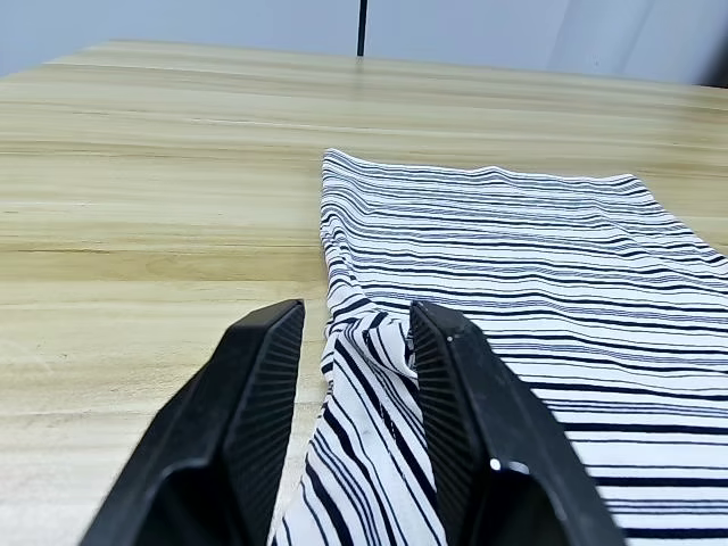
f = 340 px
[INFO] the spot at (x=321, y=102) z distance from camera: 46.0 centimetres
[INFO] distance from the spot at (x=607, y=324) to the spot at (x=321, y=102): 42.9 centimetres
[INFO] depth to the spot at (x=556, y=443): 5.6 centimetres
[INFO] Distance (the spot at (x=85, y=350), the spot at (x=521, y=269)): 24.3 centimetres
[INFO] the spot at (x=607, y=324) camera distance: 19.1 centimetres
